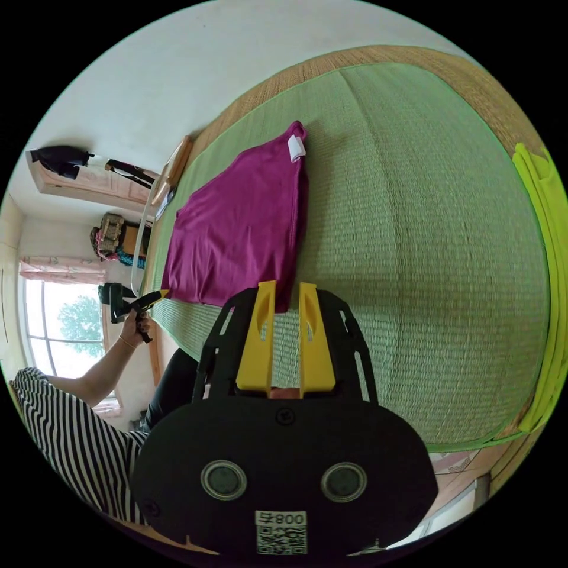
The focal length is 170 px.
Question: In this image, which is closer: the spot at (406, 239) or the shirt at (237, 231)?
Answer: the spot at (406, 239)

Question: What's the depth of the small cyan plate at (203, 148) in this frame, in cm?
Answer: I can't see the small cyan plate here.

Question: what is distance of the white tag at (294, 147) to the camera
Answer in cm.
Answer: approximately 22.4 cm

